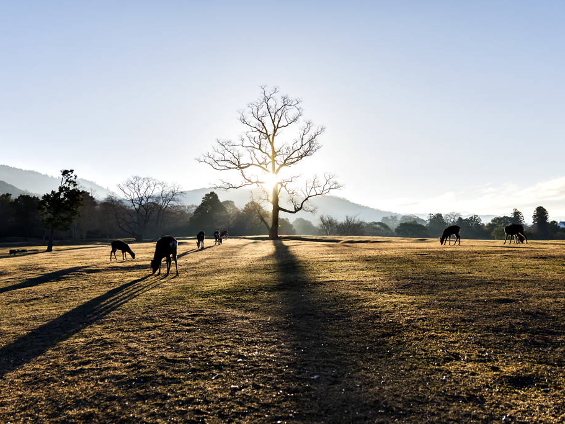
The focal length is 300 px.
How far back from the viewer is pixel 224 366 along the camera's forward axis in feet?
19.8

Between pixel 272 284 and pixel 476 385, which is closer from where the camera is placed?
pixel 476 385

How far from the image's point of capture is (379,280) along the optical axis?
39.5 ft

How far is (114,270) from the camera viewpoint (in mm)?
17745

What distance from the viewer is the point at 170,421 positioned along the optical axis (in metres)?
4.53

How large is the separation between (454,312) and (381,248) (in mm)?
17261

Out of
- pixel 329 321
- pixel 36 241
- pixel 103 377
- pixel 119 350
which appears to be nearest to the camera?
pixel 103 377

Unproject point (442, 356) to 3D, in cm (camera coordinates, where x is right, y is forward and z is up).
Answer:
(320, 615, -289)

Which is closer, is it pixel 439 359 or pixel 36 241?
pixel 439 359

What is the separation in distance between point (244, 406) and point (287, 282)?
7981 millimetres

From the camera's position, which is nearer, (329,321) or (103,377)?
(103,377)

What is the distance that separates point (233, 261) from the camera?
66.0ft

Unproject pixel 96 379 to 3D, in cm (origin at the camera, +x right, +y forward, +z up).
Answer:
(-355, 569, -319)

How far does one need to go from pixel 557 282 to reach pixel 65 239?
92.0 meters

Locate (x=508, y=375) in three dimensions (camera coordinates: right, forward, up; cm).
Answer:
(402, 550, -291)

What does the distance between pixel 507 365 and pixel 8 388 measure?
928cm

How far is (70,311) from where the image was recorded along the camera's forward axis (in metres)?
9.97

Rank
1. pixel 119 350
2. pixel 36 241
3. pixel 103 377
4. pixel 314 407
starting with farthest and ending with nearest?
pixel 36 241 → pixel 119 350 → pixel 103 377 → pixel 314 407

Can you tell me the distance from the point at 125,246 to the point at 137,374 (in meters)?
20.0

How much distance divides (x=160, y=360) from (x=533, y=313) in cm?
900

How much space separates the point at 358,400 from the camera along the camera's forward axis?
4.87m

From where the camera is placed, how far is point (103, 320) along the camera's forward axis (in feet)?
29.2

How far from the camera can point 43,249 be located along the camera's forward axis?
42.9 meters
